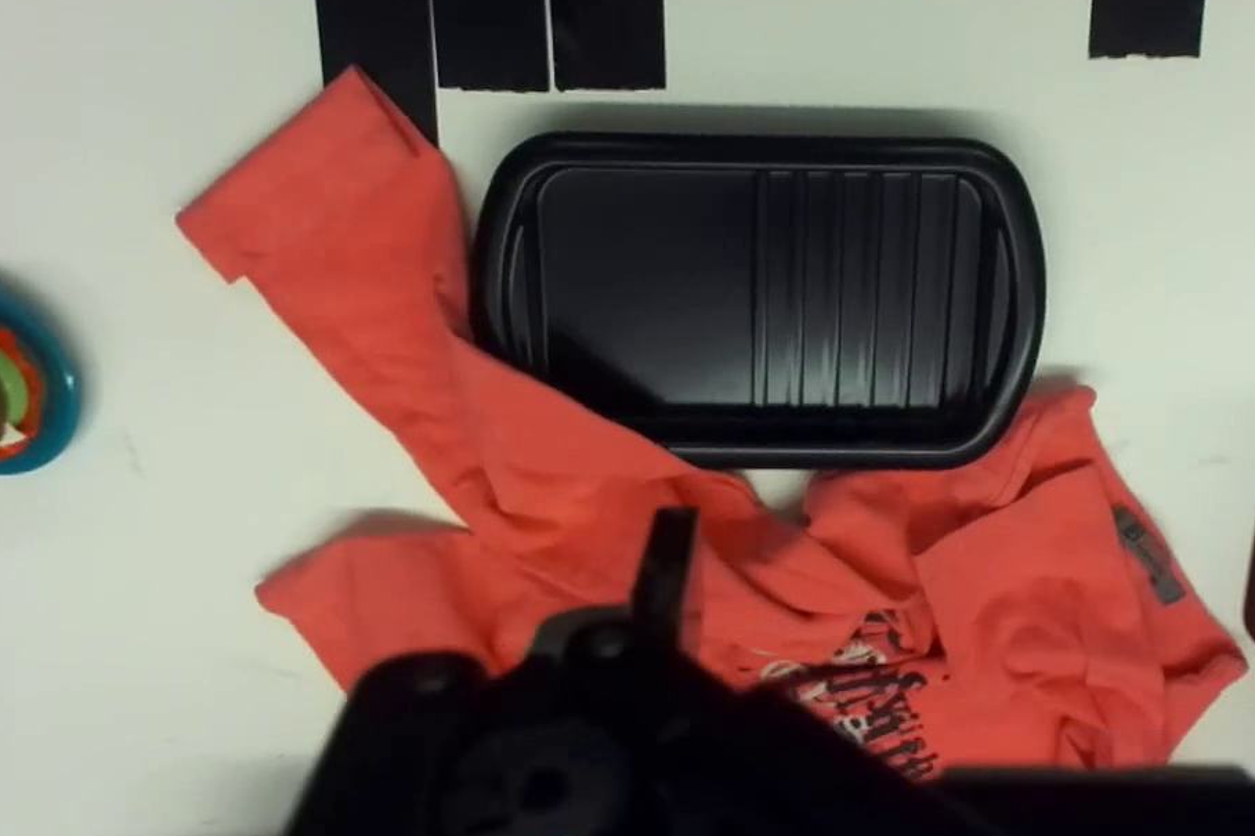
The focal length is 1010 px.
Give me the width of the black tray, please.
A. 29.3 cm
B. 15.1 cm
B. 15.1 cm
i need the depth for the black tray
A. 29.2 cm
B. 47.4 cm
C. 77.0 cm
D. 125.0 cm
B. 47.4 cm
Need depth of the sweatshirt from the camera.
A. 34.4 cm
B. 50.9 cm
B. 50.9 cm
How long is the black tray in actual size?
A. 105.4 cm
B. 25.6 cm
C. 51.9 cm
B. 25.6 cm
